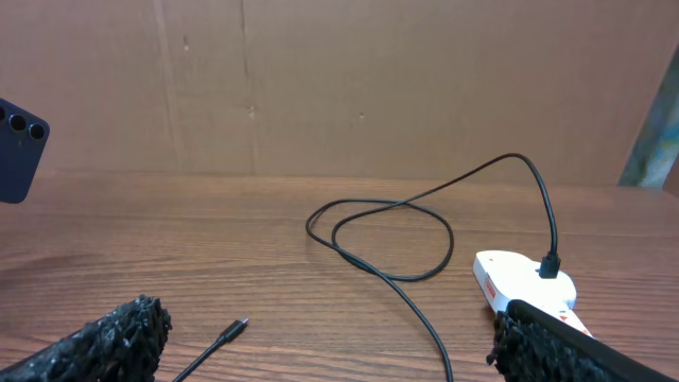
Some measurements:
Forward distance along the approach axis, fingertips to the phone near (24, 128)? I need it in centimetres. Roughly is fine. 22
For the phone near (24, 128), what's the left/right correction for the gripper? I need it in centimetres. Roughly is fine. left: 28
